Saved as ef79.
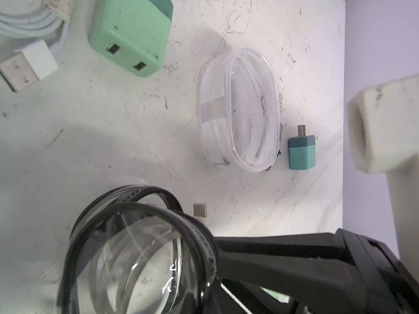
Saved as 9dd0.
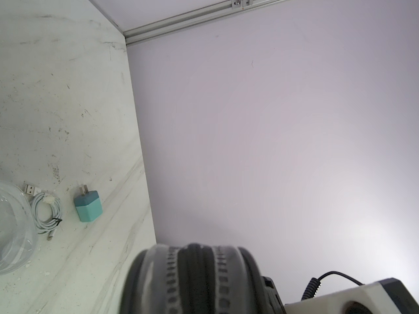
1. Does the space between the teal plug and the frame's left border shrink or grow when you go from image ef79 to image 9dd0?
shrink
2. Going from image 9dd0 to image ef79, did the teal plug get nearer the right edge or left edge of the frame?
right edge
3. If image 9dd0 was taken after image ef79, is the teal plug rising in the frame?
no
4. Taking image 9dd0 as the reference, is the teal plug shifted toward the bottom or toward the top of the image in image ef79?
toward the top
